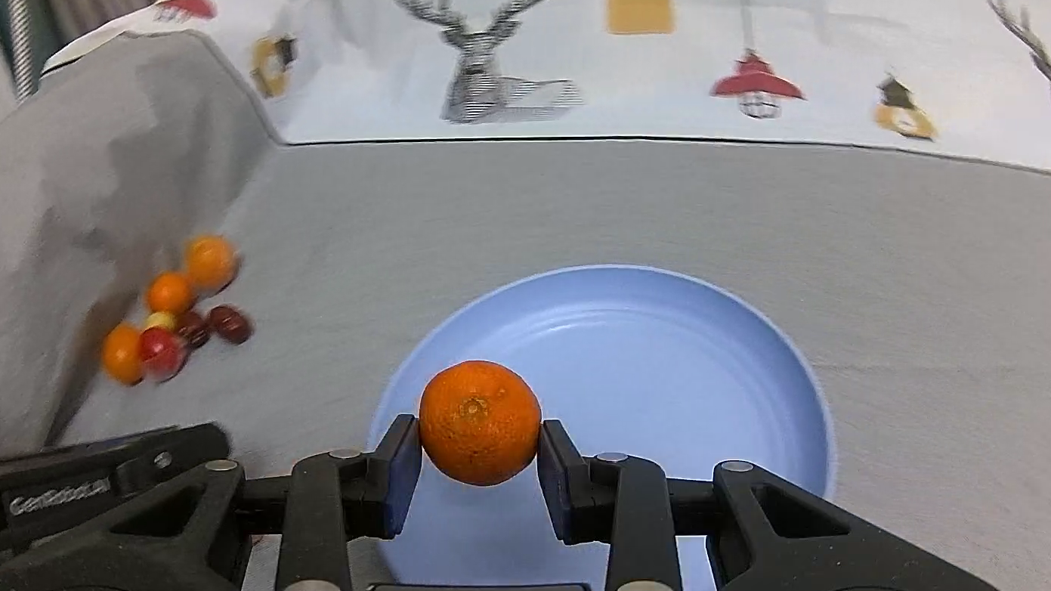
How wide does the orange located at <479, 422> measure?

0.030 meters

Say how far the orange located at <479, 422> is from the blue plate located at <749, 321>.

0.173 meters

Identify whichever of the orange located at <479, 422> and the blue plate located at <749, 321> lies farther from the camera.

the blue plate

